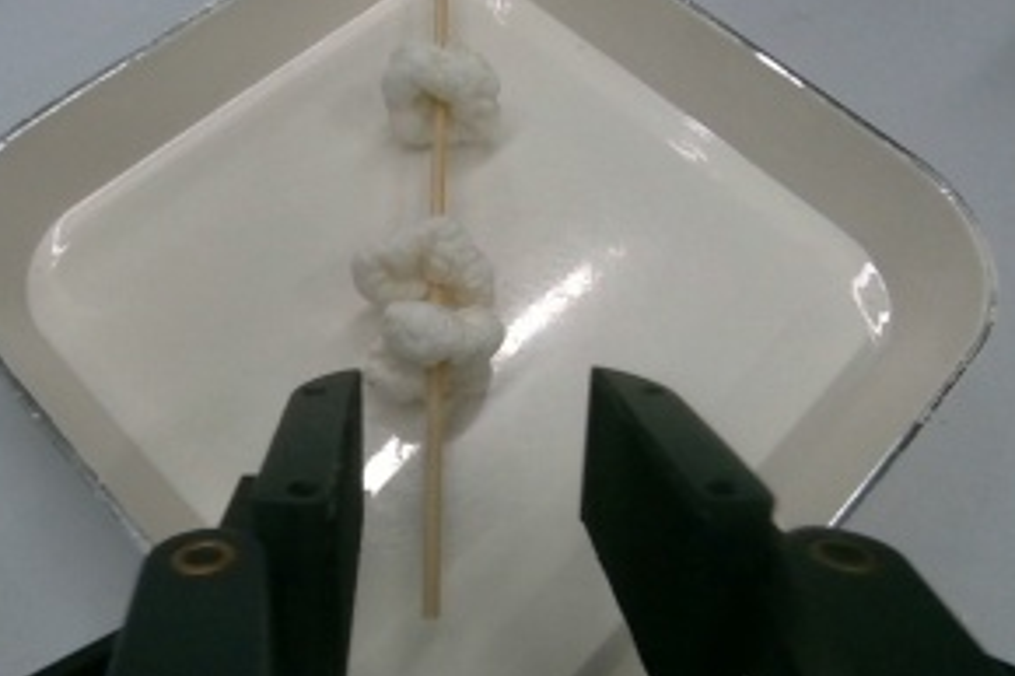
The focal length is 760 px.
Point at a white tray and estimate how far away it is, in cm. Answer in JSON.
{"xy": [736, 257], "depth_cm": 15.5}
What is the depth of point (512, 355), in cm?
14.5
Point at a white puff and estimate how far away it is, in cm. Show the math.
Pixel: (435, 75)
Opposite edges: (386, 94), (495, 94)
Size in the image = 495 − 386 = 109 px
Physical size ≈ 2.2 cm
Depth = focal length × physical size ÷ size in the image = 760 × 2.2 ÷ 109 = 15.3 cm
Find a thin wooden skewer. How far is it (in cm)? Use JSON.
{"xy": [428, 565], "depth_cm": 12.9}
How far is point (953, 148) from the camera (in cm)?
17.1
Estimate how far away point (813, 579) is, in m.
0.064
